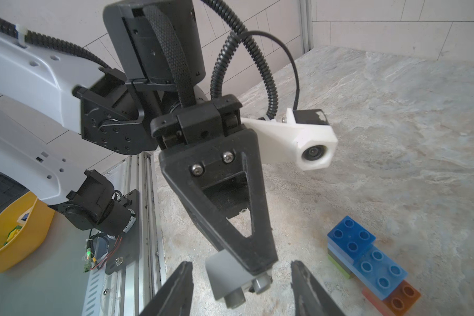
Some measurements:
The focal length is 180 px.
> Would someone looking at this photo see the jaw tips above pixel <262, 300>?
Yes
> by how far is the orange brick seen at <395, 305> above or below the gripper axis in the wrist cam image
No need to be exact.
101 mm down
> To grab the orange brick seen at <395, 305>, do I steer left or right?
Right
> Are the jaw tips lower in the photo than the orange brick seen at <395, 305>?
No
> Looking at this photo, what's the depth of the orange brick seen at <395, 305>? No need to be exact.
171 mm
